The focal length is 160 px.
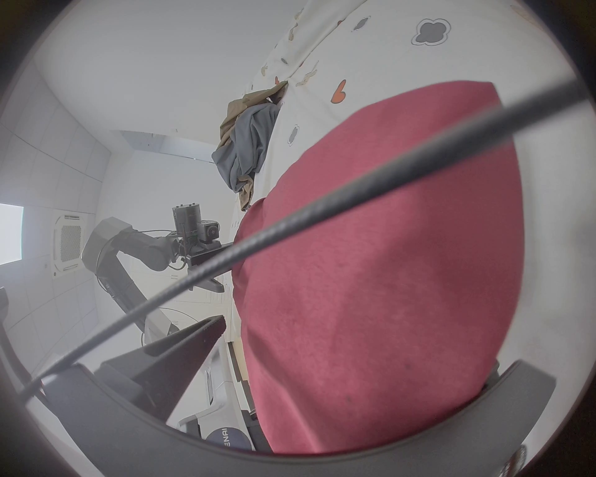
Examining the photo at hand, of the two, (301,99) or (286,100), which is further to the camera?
(286,100)

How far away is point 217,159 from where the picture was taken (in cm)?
49.0

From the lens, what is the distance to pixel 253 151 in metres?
0.451

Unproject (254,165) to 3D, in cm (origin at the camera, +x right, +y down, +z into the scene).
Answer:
(-14.4, -24.5, 49.8)

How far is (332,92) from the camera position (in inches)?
7.24

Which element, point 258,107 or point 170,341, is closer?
point 170,341

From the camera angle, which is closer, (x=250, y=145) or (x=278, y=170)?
(x=278, y=170)

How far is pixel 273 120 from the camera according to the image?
1.372ft

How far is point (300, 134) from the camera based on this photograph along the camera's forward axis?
26.1 centimetres

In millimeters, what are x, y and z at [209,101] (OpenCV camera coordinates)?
(-767, -1212, 1030)

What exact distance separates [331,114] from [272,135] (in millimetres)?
296

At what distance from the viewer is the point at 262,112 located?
1.330 feet

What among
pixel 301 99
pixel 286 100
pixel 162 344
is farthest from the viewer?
pixel 286 100

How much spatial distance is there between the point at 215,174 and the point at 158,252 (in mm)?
3344

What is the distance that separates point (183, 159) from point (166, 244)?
3603mm

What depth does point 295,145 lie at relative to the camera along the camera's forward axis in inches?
10.67

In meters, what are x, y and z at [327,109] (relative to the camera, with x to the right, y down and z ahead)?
(0.043, -0.187, 0.191)

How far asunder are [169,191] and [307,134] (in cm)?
336.5

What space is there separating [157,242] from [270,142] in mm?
381

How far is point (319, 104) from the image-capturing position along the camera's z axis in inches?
8.37

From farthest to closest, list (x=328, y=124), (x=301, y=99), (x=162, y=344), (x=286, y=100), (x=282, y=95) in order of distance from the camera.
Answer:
(x=282, y=95) → (x=286, y=100) → (x=301, y=99) → (x=328, y=124) → (x=162, y=344)

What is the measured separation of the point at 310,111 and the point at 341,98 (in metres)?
0.093

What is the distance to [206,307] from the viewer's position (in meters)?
2.480
